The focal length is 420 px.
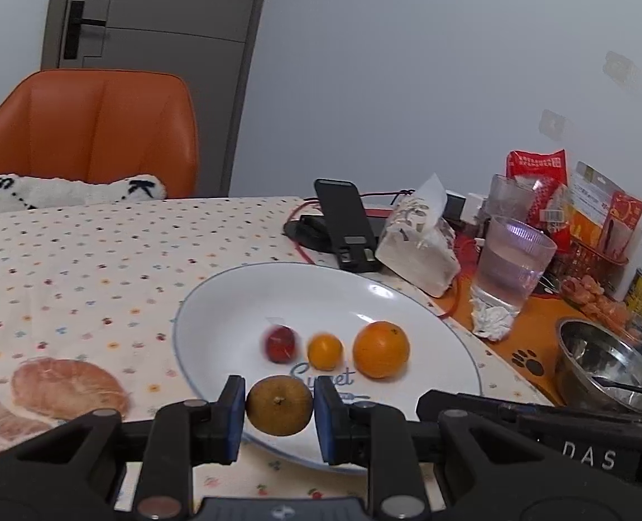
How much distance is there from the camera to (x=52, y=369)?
19.6cm

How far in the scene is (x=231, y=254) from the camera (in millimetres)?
418

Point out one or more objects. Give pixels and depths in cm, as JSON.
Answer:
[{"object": "white plate", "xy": [219, 305], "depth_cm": 28.4}, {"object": "brown round fruit", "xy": [279, 405], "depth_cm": 13.5}]

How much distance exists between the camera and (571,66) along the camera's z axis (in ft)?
2.207

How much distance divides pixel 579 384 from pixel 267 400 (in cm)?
29.2

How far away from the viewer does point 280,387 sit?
0.138 m

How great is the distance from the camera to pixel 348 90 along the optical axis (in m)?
1.217

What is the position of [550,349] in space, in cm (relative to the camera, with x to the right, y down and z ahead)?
(26.0, 9.5, 40.9)

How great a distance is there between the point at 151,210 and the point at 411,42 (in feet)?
2.870

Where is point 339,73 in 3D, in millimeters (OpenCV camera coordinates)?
(69, -599, 1239)

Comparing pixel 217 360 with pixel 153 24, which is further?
pixel 153 24

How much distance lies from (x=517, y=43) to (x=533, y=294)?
0.591 meters

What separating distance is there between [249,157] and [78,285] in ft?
4.901

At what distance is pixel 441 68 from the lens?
0.942m

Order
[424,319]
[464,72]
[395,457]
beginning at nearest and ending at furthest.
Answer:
[395,457], [424,319], [464,72]

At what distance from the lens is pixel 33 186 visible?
0.598m

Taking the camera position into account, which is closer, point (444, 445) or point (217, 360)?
point (444, 445)

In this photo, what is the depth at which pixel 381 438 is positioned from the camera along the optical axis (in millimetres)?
86
